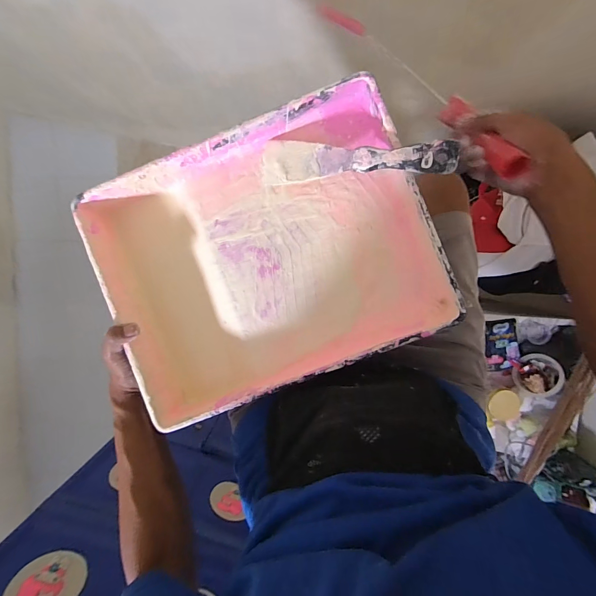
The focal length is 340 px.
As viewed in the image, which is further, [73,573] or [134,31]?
[134,31]

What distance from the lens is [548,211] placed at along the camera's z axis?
33.3 cm

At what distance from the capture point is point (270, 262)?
0.403 metres

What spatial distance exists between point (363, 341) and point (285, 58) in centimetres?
98.7

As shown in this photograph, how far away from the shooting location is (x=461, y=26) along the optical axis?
80.5 centimetres

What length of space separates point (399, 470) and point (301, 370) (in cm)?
15.0

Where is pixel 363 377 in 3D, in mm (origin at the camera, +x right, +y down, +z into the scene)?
(78, 94, 404)

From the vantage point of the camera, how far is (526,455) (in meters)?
1.033

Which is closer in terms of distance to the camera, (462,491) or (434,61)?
(462,491)

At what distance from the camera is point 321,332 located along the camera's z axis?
0.391 metres

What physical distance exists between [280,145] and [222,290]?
0.180m

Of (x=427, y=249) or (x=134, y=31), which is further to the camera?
(x=134, y=31)

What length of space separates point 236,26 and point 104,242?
2.935 feet

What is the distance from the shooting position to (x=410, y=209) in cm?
37.0

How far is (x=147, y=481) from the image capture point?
0.393 m

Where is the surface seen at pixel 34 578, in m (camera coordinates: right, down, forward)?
(-0.617, 0.657, 0.801)

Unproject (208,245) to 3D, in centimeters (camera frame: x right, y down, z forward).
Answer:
(-10.8, -6.3, 41.3)

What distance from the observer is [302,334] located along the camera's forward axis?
15.56 inches

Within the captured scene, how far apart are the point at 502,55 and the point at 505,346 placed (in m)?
0.772

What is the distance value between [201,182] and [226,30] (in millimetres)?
860

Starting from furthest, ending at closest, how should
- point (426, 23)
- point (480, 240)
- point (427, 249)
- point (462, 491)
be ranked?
1. point (480, 240)
2. point (426, 23)
3. point (427, 249)
4. point (462, 491)

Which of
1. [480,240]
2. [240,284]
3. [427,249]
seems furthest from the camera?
[480,240]

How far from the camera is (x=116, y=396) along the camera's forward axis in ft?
1.311
